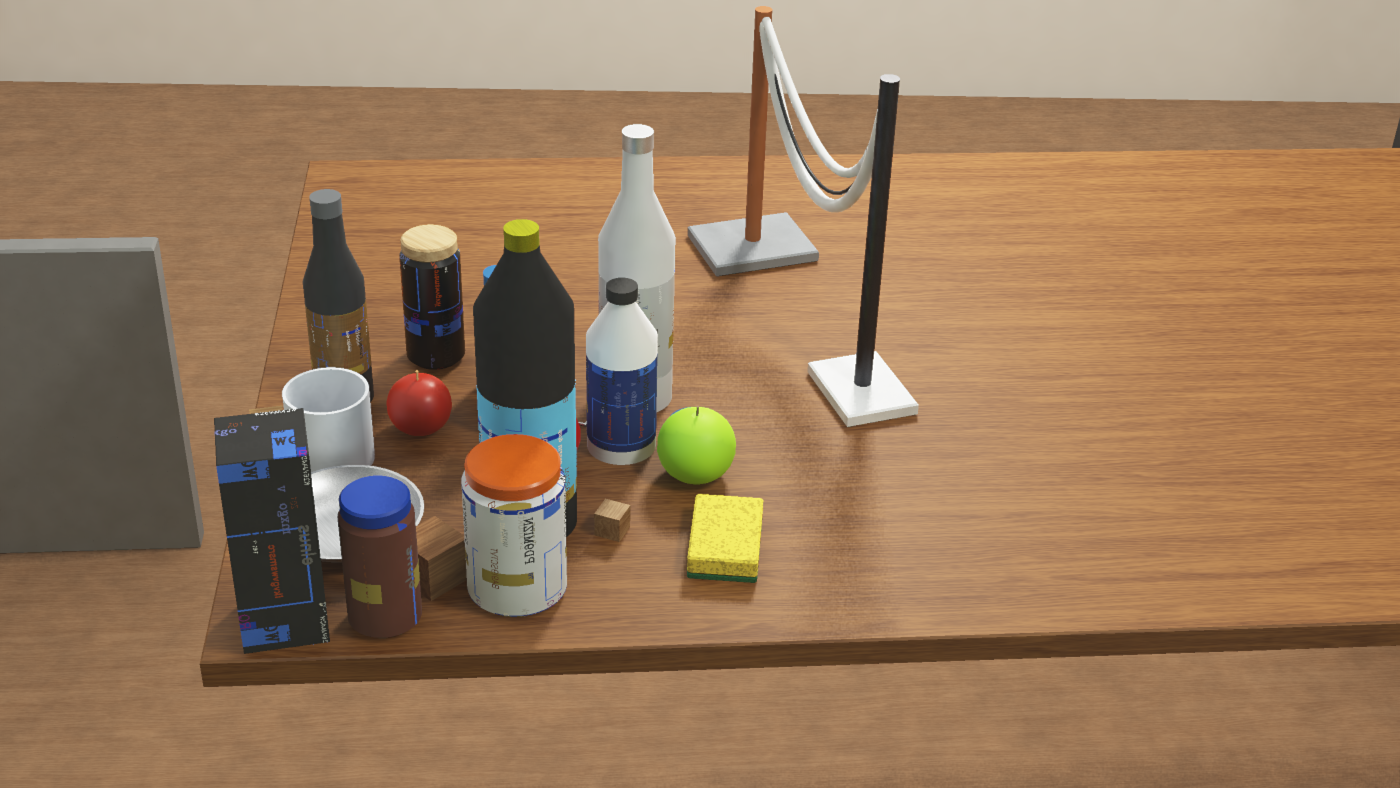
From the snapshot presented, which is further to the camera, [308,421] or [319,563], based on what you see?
[308,421]

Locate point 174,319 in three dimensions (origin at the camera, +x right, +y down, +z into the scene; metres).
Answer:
(-1.063, -0.151, 3.696)

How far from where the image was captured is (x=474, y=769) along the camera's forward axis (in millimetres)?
2675

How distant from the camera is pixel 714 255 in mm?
2122

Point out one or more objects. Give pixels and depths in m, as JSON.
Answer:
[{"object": "bottle", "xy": [621, 379], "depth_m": 1.741}]

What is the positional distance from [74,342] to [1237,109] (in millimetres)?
3058

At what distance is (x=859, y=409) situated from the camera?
1.862 meters

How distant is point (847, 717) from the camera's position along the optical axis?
2.786 meters

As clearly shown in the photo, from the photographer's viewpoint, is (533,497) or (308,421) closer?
(533,497)

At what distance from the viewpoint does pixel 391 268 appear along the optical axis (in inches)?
82.93

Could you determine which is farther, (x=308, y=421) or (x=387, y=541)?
(x=308, y=421)

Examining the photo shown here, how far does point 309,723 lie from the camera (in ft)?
9.005

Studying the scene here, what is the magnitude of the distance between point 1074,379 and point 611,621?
0.628 meters

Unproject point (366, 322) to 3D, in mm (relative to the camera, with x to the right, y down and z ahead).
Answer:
(-334, -72, 1831)

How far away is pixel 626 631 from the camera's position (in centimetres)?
159.0

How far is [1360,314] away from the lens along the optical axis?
2078 mm

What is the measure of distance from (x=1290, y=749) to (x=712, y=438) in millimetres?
1435

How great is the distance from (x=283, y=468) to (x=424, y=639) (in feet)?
0.699
